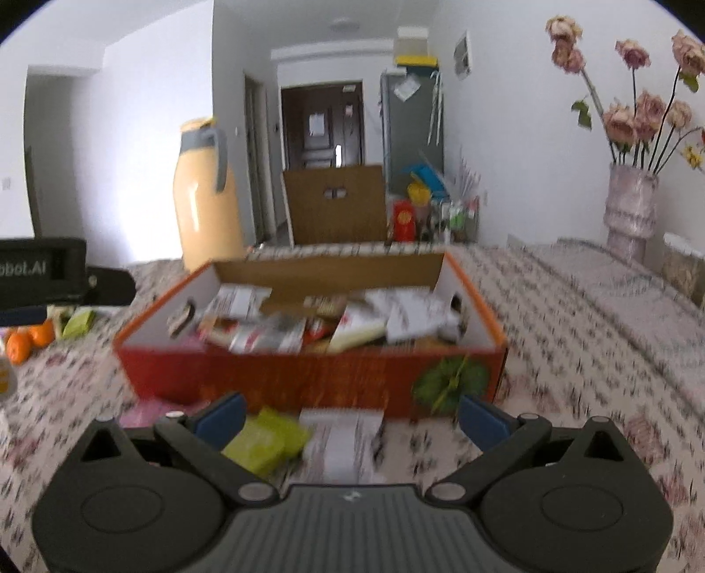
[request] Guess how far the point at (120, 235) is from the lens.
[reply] About 2.67 m from the camera.
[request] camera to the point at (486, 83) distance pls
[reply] Somewhere near 1.42 m.
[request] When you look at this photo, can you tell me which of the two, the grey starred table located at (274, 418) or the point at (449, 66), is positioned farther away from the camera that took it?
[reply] I can't spot any grey starred table.
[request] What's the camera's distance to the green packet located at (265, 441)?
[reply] Roughly 0.21 m.
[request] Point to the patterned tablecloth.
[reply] (573, 335)
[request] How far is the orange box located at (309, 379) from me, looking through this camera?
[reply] Somewhere near 0.23 m.
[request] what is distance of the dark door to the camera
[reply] Estimated at 4.14 m.
